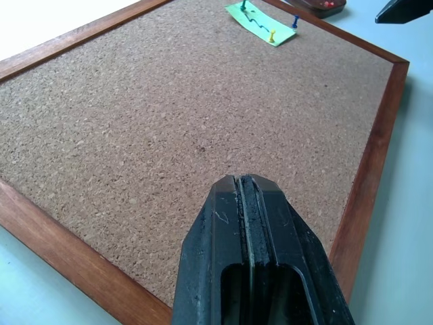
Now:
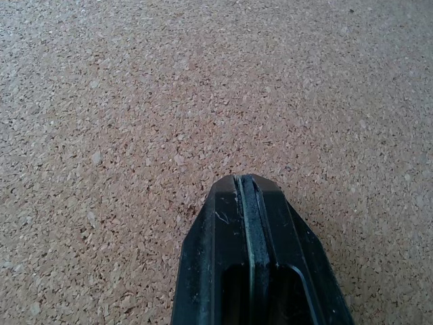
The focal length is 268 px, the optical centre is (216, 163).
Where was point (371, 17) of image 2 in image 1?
[336, 91]
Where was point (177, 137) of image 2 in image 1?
[205, 118]
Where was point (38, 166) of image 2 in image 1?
[135, 110]
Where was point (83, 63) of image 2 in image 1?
[167, 72]
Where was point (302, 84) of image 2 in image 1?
[280, 113]
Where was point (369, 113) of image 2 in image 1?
[314, 137]
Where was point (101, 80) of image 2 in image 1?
[174, 82]
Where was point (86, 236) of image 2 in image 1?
[150, 144]
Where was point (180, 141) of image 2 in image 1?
[206, 119]
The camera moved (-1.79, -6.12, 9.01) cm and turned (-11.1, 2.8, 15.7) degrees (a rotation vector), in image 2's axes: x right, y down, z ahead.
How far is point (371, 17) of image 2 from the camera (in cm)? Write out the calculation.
Match in image 1: (336, 91)
Lens distortion: small
Corrected for the turn = (336, 91) rotated by (11.1, -2.8, -15.7) degrees = (298, 3)
Shift in x = 298 - 371 = -73 px
Pixels from centre = 298 - 216 = 82 px
Depth = (focal length * move right - pixels from centre * move ahead) / shift = (268 * (-1.79) - 82 * 9.01) / (-73) = (-479.72 - 738.82) / (-73) = -1218.54 / (-73) = 16.7 cm
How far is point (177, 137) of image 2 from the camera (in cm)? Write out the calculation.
Match in image 1: (205, 118)
Lens distortion: small
Corrected for the turn = (205, 118) rotated by (11.1, -2.8, -15.7) degrees = (171, 69)
Shift in y = 69 - 137 = -68 px
Pixels from centre = 69 - 163 = -94 px
Depth = (focal length * move down - pixels from centre * move ahead) / shift = (268 * (-6.12) - (-94) * 9.01) / (-68) = (-1640.16 - (-846.94)) / (-68) = -793.22 / (-68) = 11.7 cm
